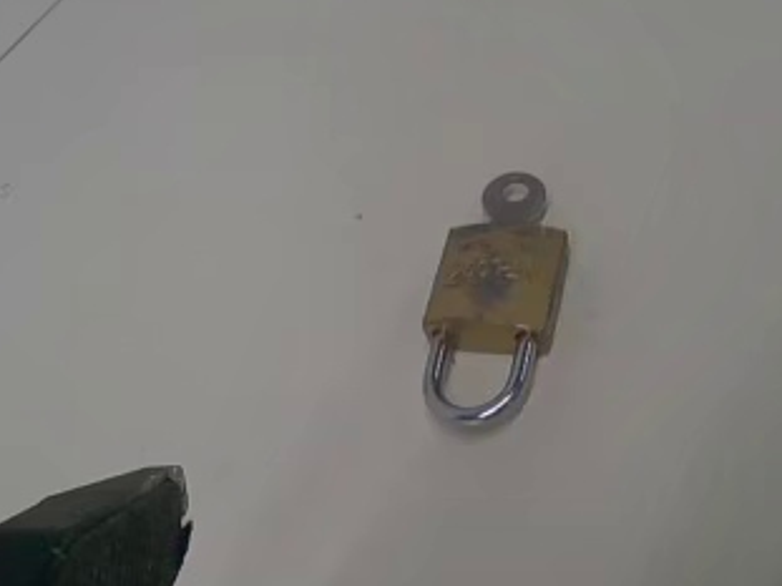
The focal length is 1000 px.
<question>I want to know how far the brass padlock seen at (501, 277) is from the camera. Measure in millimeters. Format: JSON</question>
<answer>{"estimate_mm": 176}</answer>
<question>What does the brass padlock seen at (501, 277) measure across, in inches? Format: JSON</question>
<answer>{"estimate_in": 0.9}</answer>
